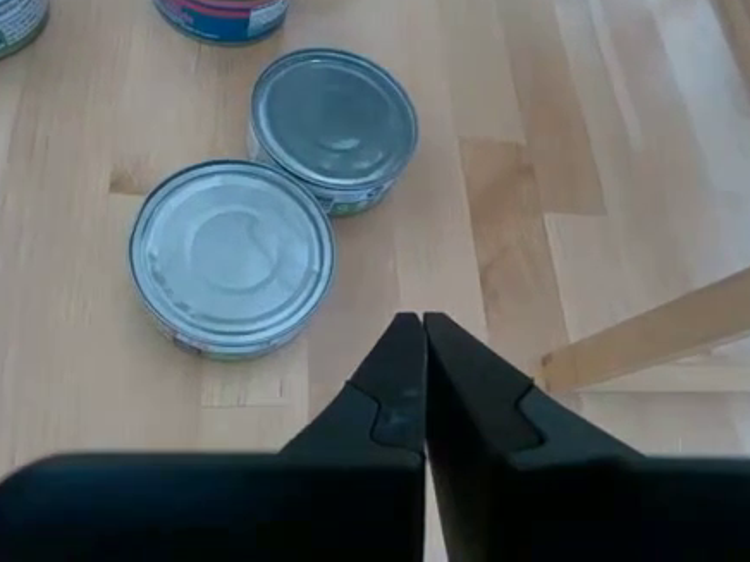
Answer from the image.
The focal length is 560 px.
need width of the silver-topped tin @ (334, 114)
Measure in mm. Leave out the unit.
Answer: 84
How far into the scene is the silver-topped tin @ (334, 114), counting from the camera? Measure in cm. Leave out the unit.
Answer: 28.1
